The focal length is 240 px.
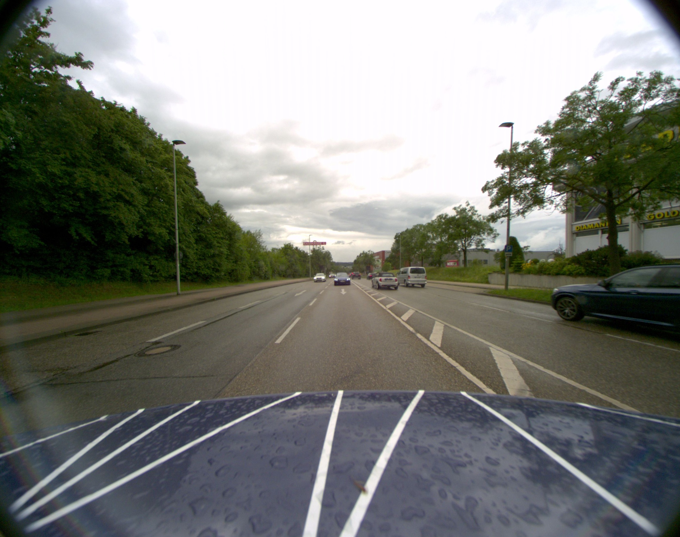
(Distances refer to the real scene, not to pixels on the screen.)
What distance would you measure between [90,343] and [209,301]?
26.2 feet

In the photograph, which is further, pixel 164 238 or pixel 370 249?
pixel 370 249

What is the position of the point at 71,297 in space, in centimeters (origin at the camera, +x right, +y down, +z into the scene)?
(-1512, 148, 1338)

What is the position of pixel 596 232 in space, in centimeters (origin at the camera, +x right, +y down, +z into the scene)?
(2475, -377, 2319)

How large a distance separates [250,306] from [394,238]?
193 feet

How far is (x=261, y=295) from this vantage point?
59.3 ft

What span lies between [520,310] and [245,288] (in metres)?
21.7

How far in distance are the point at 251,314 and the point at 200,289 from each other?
15576mm

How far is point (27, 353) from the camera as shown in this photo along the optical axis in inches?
222

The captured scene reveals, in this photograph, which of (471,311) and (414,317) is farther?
(471,311)

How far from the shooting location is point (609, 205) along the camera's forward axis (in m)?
9.58

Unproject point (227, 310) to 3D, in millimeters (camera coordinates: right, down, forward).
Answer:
(-5340, 1833, 11156)

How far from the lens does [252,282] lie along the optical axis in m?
34.5

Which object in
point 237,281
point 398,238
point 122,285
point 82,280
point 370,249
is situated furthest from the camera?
point 370,249

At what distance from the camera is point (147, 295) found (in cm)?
1632

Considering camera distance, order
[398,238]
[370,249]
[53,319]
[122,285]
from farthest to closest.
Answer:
[370,249] → [398,238] → [122,285] → [53,319]

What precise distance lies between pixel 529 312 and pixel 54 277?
954 inches

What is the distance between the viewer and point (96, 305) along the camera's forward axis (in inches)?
470

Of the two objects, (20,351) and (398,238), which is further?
(398,238)

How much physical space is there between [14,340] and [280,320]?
22.2 ft

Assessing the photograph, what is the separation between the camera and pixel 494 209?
11065 mm

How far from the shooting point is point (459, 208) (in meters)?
38.0

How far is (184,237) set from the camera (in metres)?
21.9
